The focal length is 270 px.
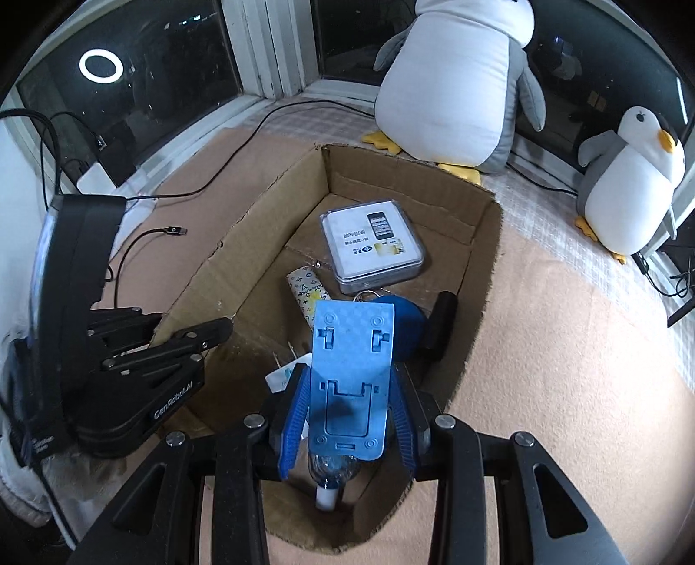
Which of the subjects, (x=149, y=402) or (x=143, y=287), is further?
(x=143, y=287)

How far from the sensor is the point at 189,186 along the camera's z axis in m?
0.303

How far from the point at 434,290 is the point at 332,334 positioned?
0.118 meters

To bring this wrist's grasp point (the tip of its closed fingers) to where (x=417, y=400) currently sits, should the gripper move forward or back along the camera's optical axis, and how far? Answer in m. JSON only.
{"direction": "back", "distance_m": 0.039}

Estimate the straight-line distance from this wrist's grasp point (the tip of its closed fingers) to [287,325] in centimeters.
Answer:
9.4

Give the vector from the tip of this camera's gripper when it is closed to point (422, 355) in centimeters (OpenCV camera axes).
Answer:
(4.9, 0.0, 4.4)

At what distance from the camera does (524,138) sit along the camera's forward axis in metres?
0.291

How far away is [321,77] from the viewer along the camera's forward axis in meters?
0.399

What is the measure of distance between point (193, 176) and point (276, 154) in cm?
13.1

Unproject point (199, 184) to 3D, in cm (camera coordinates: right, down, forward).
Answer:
(-20.7, -16.3, 30.3)

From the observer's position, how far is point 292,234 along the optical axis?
0.242 meters

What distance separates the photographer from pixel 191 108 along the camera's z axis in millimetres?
327

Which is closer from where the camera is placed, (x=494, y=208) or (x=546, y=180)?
(x=494, y=208)

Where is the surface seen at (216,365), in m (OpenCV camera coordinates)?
(-0.107, 0.051, 0.194)

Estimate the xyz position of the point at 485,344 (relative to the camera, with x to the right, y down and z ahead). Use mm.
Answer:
(111, 34, 196)

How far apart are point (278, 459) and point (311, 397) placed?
5.2 centimetres

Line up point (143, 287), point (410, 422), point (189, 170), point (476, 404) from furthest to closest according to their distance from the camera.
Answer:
1. point (189, 170)
2. point (143, 287)
3. point (476, 404)
4. point (410, 422)

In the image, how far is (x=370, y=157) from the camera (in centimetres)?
21.0

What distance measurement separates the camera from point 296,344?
19.9cm

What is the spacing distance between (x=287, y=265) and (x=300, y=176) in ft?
0.262

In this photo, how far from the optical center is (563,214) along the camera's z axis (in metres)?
0.259

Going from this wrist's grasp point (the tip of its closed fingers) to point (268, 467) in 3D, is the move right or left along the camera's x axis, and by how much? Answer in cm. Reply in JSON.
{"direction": "left", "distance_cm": 2.4}

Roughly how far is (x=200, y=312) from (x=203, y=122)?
412 mm

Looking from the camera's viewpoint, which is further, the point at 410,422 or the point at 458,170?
the point at 458,170

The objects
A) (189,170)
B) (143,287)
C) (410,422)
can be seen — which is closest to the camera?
(410,422)

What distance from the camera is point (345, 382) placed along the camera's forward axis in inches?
4.67

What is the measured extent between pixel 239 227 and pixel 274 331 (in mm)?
84
